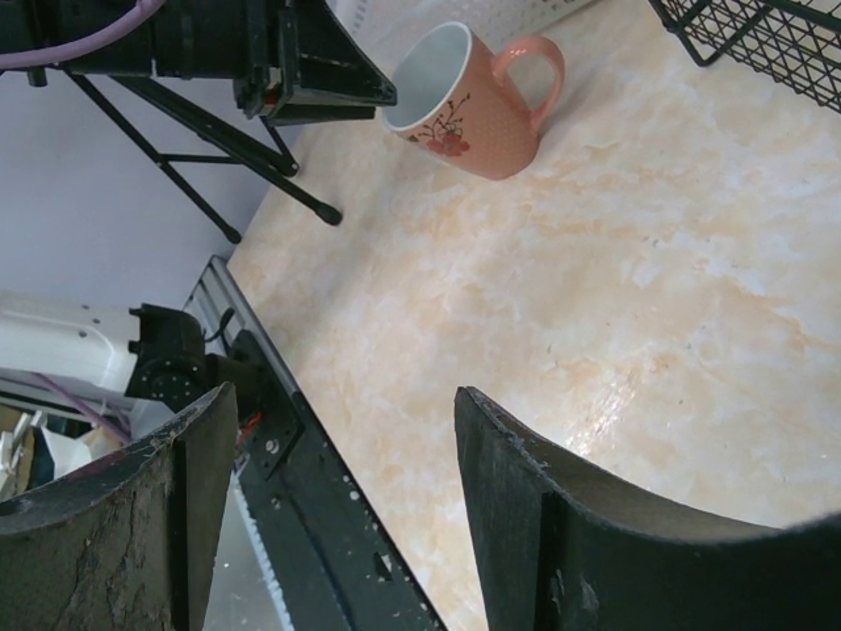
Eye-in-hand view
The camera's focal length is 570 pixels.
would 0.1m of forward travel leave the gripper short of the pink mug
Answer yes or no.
yes
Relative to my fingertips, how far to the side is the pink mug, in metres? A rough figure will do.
0.07m right
